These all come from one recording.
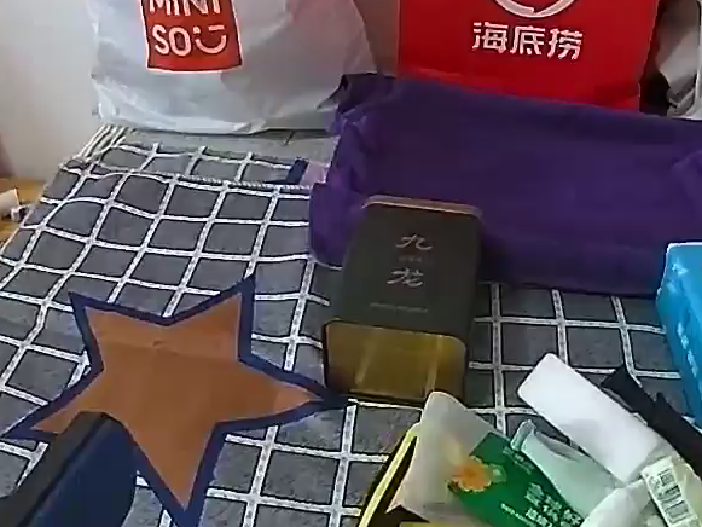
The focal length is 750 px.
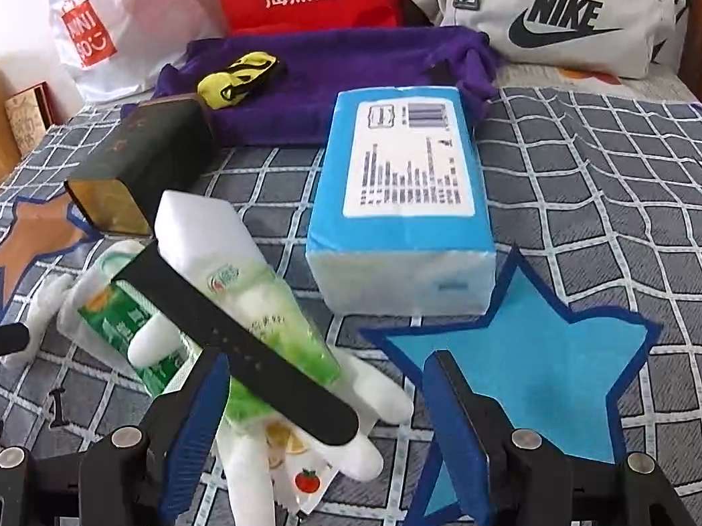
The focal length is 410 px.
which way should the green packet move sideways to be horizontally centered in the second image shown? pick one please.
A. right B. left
A

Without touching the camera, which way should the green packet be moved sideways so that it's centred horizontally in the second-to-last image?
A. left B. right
A

